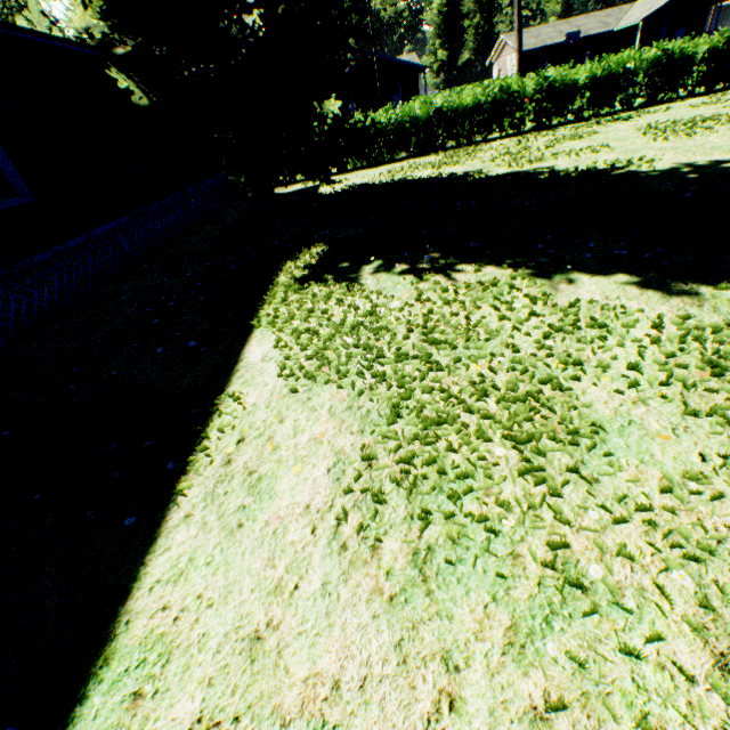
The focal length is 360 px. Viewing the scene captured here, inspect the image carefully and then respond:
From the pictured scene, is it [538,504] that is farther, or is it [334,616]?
[538,504]

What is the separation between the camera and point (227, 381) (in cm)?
416

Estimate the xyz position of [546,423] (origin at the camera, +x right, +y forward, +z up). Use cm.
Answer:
(136, 272, -44)

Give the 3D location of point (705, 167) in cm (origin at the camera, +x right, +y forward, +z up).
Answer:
(693, 743, 403)

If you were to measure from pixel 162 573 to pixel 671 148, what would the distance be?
13.3 metres

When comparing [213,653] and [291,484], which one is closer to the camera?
[213,653]

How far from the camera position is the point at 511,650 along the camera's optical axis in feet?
5.66

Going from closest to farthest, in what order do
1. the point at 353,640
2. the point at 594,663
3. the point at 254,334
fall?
the point at 594,663 → the point at 353,640 → the point at 254,334

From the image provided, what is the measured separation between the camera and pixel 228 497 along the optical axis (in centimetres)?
279

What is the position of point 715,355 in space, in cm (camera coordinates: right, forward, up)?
(293, 305, 8)

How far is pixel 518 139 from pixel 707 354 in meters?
15.8

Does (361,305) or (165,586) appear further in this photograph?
(361,305)

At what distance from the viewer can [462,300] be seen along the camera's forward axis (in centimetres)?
454

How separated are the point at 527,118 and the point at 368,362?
20195 millimetres

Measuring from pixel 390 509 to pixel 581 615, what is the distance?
114cm

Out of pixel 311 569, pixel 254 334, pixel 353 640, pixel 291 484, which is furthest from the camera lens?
pixel 254 334

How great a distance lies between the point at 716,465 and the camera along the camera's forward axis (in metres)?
2.27

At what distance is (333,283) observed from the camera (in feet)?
19.2

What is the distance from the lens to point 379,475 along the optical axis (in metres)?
2.70

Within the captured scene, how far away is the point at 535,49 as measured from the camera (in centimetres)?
4156

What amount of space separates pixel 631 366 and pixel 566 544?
71.6 inches

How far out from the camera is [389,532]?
2322 mm

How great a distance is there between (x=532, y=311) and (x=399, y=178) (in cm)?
1125
